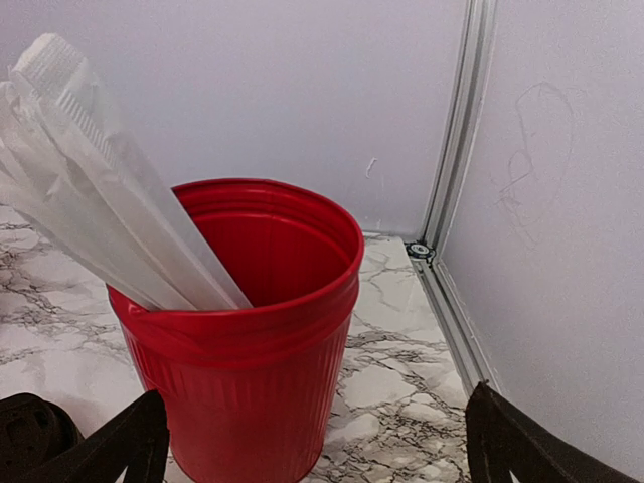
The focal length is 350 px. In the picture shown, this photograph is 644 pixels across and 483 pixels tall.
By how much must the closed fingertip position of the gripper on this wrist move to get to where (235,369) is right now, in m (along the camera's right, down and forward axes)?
(-0.025, -0.012, 0.006)

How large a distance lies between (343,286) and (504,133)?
0.341 m

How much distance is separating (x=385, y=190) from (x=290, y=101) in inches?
7.21

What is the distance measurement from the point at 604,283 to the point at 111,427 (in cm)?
29.0

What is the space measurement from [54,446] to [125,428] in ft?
0.448

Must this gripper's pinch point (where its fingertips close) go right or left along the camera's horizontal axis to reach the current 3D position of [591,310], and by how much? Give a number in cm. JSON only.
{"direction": "right", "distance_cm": 20.8}

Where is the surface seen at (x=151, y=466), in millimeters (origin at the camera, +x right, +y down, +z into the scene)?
(-47, 66, 78)

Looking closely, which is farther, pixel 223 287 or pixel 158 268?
pixel 223 287

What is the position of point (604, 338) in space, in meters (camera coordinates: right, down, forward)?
(0.208, 0.072, 0.181)

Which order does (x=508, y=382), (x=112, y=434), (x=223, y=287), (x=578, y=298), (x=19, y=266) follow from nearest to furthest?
(x=112, y=434) < (x=223, y=287) < (x=578, y=298) < (x=508, y=382) < (x=19, y=266)

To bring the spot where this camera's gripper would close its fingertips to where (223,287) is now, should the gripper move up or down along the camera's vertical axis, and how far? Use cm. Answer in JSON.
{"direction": "up", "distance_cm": 3.8}

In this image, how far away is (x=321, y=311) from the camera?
106mm

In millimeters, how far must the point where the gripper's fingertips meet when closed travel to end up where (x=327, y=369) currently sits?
37

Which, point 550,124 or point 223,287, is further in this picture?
point 550,124

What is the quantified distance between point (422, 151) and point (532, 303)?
0.263m

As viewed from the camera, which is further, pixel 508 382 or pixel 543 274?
pixel 508 382

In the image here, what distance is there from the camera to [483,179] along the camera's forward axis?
394mm

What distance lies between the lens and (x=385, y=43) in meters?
0.391

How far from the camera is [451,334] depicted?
0.334 meters

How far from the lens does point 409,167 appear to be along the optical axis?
47.0cm

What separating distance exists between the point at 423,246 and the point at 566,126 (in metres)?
0.283

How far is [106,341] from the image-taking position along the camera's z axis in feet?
0.828

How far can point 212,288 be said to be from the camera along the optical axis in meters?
0.091

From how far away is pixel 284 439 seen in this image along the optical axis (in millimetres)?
134

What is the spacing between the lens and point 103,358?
0.236m

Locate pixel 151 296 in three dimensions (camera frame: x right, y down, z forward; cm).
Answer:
(-4.3, 1.5, 8.5)

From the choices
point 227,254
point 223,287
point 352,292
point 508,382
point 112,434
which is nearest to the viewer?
point 112,434
